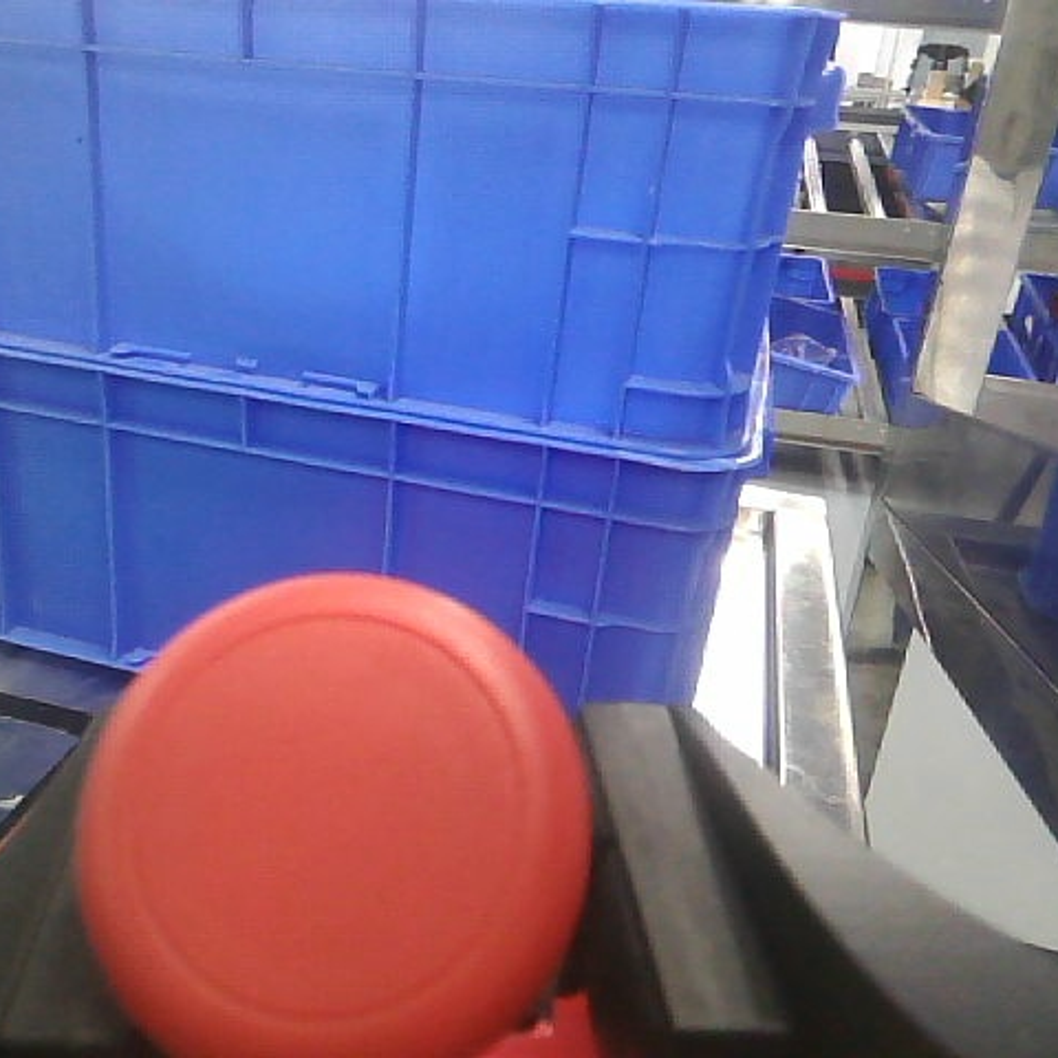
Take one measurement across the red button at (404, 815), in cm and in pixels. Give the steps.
Physical size ~ 3.8 cm
Edges: (82, 815), (587, 815)
Size in the image = 587 - 82 = 505 px
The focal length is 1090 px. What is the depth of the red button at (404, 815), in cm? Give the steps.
Distance = focal length * physical size / size in the image = 1090 * 3.8 / 505 = 8.2 cm
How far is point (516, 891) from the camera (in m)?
0.078
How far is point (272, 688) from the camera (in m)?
0.085
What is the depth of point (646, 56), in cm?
37.6
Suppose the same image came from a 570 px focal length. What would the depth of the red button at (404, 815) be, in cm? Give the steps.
Distance = focal length * physical size / size in the image = 570 * 3.8 / 505 = 4.3 cm
